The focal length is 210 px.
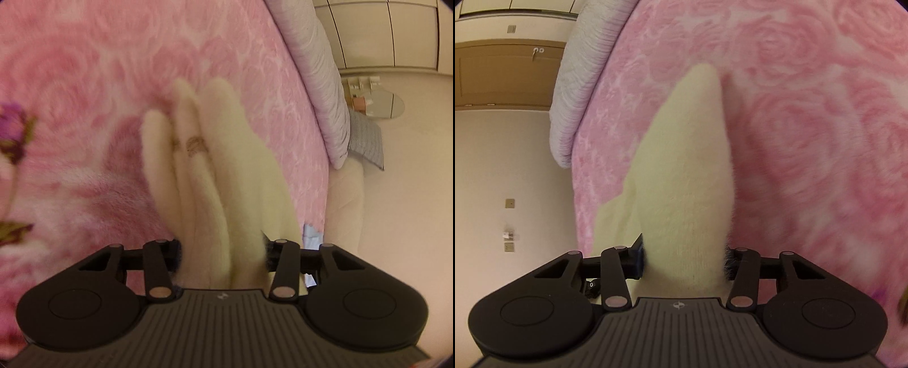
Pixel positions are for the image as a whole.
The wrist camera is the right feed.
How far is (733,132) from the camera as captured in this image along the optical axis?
0.667 ft

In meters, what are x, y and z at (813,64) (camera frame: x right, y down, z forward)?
(0.113, -0.109, 0.128)

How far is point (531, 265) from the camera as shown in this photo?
49.78 inches

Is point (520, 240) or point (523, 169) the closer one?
point (520, 240)

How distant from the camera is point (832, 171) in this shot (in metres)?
0.124

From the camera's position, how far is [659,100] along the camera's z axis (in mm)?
339

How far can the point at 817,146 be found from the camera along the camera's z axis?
0.134 metres

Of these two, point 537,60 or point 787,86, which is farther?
point 537,60

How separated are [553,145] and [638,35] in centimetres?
83.4

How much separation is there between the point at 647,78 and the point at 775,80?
293 millimetres

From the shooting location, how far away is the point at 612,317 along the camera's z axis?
0.050 meters

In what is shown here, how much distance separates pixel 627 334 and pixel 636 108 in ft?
1.405

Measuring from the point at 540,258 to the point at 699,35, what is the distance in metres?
1.754

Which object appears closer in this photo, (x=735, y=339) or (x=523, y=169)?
(x=735, y=339)

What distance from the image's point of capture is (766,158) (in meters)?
0.172

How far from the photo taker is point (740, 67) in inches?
7.71

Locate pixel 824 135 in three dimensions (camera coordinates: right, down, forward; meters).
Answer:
(0.109, -0.042, 0.128)
